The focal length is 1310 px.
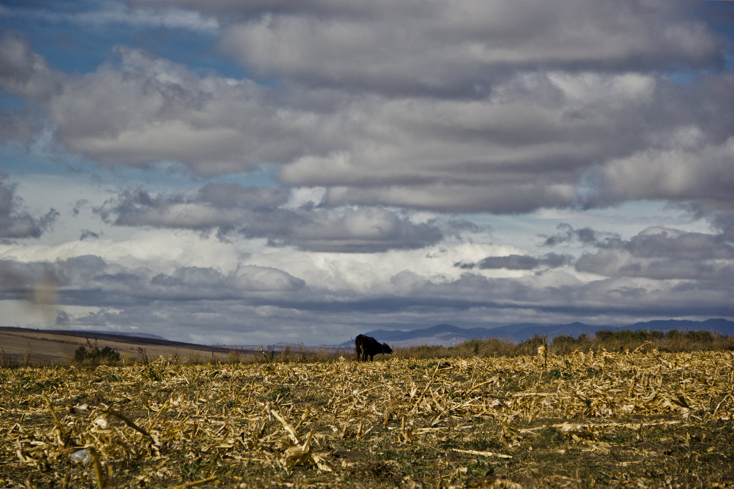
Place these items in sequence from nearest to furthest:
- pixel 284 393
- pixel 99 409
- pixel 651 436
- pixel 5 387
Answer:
pixel 651 436, pixel 99 409, pixel 284 393, pixel 5 387

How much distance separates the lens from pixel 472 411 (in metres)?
22.3

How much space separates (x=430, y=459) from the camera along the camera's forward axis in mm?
16562

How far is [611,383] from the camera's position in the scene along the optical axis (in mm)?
27375

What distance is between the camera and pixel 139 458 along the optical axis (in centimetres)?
1770

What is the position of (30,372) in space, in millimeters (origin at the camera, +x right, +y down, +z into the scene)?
(-11601, 4423, 45125)

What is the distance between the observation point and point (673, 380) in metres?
29.5

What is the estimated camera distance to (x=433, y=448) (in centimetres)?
1752

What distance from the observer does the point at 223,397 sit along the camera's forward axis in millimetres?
27781

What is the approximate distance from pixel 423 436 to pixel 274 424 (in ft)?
12.3

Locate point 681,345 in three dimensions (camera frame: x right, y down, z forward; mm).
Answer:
(17222, 5517, 71687)

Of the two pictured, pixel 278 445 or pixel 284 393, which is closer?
pixel 278 445

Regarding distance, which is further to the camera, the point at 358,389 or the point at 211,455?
the point at 358,389

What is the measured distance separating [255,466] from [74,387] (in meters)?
19.4

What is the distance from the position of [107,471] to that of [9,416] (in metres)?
13.6

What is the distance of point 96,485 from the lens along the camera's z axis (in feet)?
52.4

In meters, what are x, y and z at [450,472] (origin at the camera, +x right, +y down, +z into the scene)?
(0.97, 2.66, 15.25)

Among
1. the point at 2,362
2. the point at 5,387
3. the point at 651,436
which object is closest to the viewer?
the point at 651,436

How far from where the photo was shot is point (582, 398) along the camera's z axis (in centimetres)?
2306

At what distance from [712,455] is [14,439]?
10.9 meters

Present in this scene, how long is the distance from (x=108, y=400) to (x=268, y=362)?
24.3 meters

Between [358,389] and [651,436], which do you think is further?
[358,389]

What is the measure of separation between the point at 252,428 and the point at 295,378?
15132 mm
